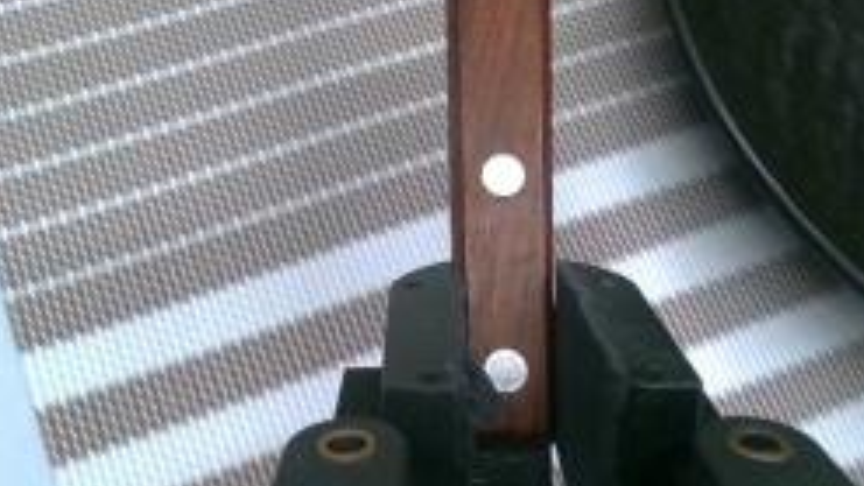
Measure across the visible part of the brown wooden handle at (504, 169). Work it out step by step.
True size ≈ 1.3 cm
Edges: (454, 171), (552, 169)
Size in pixels = √((552 - 454)² + (171 - 169)²) = 98 px
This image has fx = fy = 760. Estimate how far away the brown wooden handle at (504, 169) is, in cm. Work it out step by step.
Depth = focal length × true size / size in pixels = 760 × 1.3 / 98 = 10.1 cm
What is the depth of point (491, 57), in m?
0.098
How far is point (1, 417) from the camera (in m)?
0.140
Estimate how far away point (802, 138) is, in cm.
15.1
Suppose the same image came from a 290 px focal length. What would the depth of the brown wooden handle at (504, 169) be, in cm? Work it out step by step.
Depth = focal length × true size / size in pixels = 290 × 1.3 / 98 = 3.8 cm
